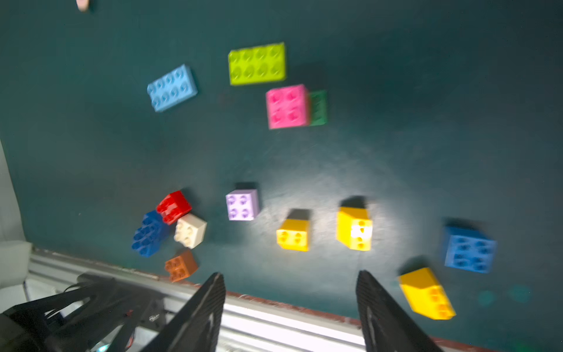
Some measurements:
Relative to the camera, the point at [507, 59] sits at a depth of 171 mm.
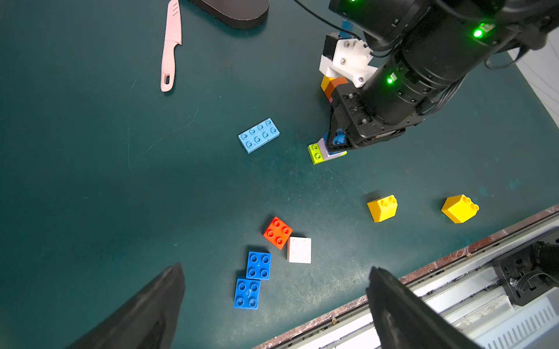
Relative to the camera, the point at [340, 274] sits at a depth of 292 mm.
